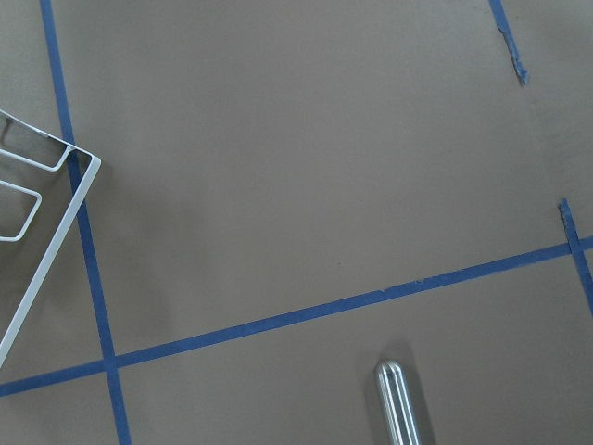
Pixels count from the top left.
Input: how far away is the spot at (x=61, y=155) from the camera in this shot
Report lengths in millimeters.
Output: about 381mm
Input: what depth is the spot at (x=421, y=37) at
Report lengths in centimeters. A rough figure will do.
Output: about 39cm
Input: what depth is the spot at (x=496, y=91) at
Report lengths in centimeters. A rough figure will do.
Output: about 38cm
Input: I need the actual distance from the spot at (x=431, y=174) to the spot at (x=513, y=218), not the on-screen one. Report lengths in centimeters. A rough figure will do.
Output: about 8cm
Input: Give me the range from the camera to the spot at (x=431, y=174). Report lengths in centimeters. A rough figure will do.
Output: about 37cm
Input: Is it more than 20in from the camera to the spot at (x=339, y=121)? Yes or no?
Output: no
